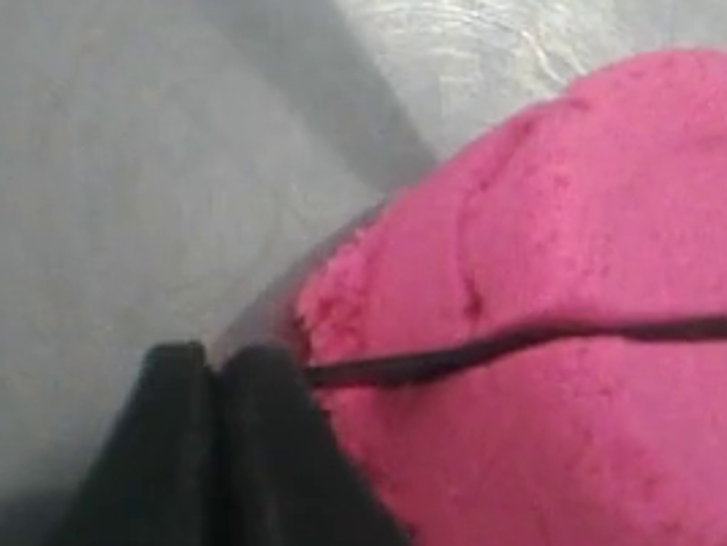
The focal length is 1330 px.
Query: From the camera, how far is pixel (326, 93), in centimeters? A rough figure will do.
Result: 15 centimeters
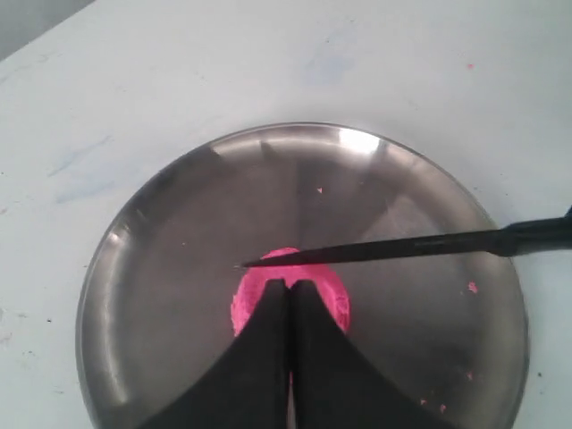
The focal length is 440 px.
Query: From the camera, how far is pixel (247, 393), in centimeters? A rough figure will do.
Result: 7 centimeters
